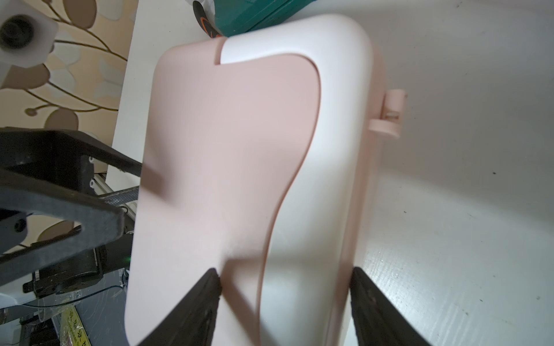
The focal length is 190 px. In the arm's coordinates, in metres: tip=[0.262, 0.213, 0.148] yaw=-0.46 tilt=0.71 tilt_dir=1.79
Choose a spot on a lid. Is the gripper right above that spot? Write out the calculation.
Lid: at (224, 150)
Going straight down, the gripper lands at: (282, 280)
Offset right in the image ≈ -0.025 m
Offset up in the image ≈ 0.059 m
Image right, in the arm's axes = (cos(yaw), sin(yaw)) = (cos(-0.46), sin(-0.46)) = (0.896, -0.444)
Image up, in the arm's axes = (-sin(yaw), cos(yaw)) = (0.444, 0.896)
Move = offset right × image right + offset up × image up = -0.025 × (0.896, -0.444) + 0.059 × (0.444, 0.896) = (0.004, 0.064) m
New position = tip + move = (0.262, 0.213) + (0.004, 0.064) = (0.266, 0.277) m
Distance to move = √(0.004² + 0.064²) = 0.064 m
Lined up (within 0.02 m)? 0.064 ≥ 0.02, so no
